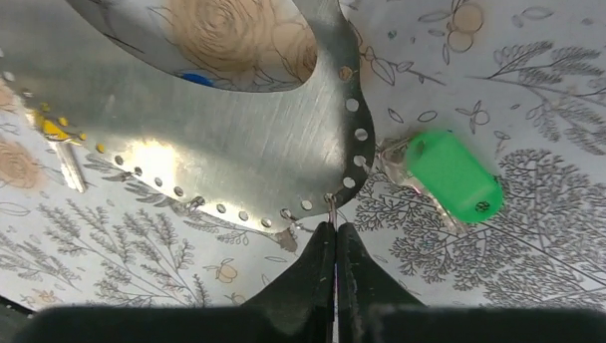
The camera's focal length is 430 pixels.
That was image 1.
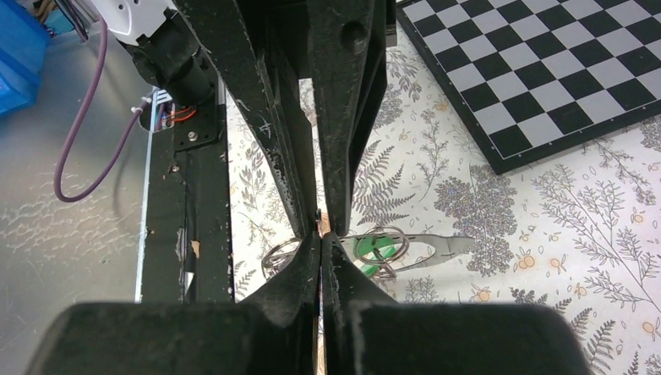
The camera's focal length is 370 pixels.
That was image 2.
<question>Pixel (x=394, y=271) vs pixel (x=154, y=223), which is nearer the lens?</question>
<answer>Pixel (x=394, y=271)</answer>
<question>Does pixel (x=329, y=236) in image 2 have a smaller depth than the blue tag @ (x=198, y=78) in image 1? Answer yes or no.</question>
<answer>Yes</answer>
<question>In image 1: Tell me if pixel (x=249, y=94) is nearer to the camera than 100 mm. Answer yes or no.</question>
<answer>No</answer>
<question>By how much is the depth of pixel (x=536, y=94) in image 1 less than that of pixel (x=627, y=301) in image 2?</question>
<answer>197 mm</answer>
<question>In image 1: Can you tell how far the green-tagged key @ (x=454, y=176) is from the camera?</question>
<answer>Approximately 166 mm</answer>
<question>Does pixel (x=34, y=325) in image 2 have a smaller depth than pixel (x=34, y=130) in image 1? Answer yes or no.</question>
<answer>No</answer>
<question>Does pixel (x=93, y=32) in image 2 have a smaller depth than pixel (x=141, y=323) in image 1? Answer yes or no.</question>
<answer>No</answer>
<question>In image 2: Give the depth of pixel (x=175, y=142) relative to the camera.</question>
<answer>Approximately 544 mm</answer>
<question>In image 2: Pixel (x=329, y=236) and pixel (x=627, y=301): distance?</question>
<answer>Approximately 362 mm</answer>
